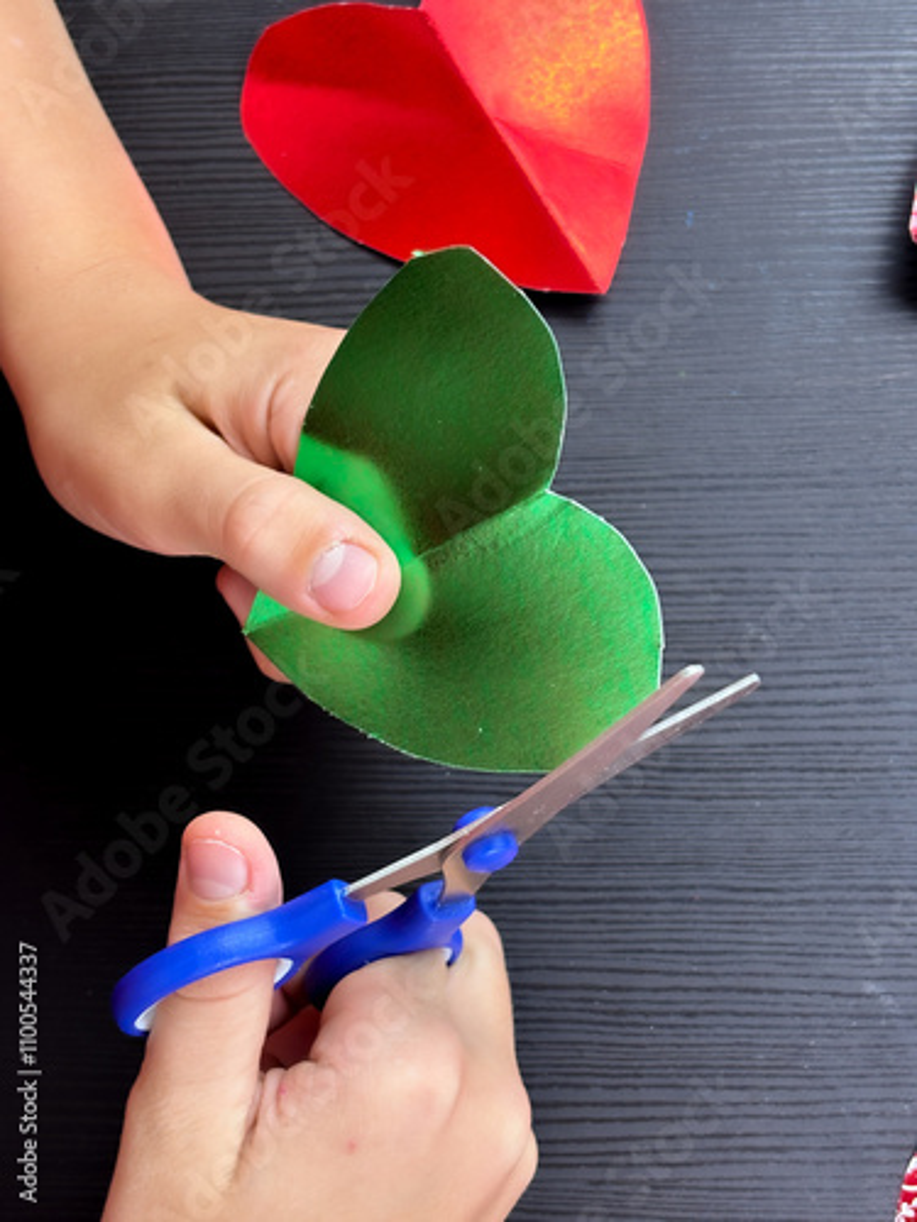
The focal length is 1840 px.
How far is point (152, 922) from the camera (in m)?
0.399
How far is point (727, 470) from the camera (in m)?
0.409
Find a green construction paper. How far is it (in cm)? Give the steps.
Location: (465, 536)
Edge pixels: (416, 257), (509, 771)
Apparent size = sqrt((509 - 416)^2 + (771 - 257)^2) = 522 px
Actual size: about 9.1 cm
Depth = focal length * actual size / apparent size = 1840 * 9.1 / 522 = 32.1 cm
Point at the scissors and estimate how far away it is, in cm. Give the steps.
Location: (436, 900)
Edge pixels: (128, 1032), (759, 680)
Apparent size = sqrt((759 - 128)^2 + (1032 - 680)^2) = 723 px
Actual size: about 12.9 cm
Depth = focal length * actual size / apparent size = 1840 * 12.9 / 723 = 32.8 cm
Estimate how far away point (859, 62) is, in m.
0.422
